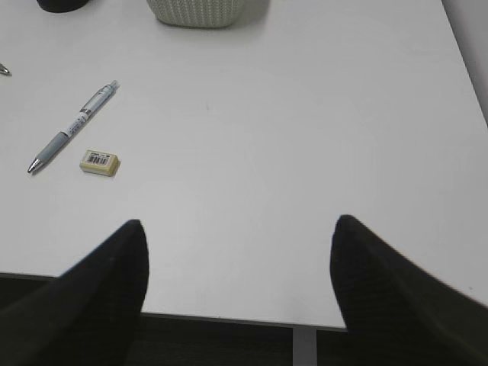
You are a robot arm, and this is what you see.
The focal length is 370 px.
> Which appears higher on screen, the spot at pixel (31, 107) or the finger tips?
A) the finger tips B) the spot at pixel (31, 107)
B
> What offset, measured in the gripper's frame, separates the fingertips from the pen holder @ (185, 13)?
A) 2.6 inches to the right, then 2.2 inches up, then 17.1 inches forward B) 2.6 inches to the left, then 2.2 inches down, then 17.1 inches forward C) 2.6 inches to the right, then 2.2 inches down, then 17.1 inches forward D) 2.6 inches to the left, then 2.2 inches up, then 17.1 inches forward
D
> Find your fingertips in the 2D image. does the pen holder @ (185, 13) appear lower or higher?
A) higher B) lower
A
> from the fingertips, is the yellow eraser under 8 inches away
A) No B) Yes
A
